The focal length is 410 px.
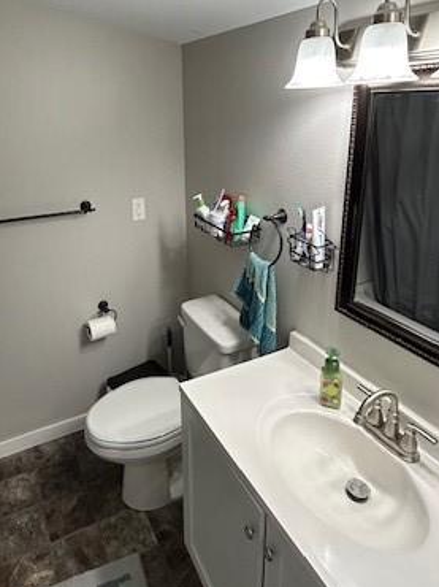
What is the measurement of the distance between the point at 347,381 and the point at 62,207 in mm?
1349

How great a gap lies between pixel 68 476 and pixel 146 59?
201 cm

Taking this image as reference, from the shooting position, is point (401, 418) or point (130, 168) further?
point (130, 168)

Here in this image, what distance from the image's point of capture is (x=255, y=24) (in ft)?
4.47

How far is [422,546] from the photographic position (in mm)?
1028

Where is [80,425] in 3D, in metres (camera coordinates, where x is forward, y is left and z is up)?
(2.32, 0.78, -0.70)

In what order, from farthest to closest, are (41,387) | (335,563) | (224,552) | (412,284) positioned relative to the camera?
(41,387), (224,552), (412,284), (335,563)

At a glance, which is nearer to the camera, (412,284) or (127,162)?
(412,284)

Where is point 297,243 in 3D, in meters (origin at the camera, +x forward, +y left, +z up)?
(1.39, -0.25, 0.18)

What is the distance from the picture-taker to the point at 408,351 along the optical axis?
48.1 inches

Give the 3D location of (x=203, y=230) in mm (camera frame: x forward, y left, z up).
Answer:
(1854, 80, 300)

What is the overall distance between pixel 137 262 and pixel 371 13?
58.6 inches

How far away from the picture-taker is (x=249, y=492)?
1135mm

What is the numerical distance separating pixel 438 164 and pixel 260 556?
106 centimetres

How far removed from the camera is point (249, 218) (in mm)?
1623

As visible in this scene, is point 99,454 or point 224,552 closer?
point 224,552

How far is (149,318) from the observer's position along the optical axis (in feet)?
7.49

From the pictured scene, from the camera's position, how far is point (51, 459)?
2.15 m

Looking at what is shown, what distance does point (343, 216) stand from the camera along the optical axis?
1.27 m

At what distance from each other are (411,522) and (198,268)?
1.35 m

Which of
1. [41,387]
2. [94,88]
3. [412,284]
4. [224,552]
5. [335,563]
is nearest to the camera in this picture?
[335,563]

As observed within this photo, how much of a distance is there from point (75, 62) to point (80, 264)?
0.92 meters

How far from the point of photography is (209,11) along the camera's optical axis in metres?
1.30
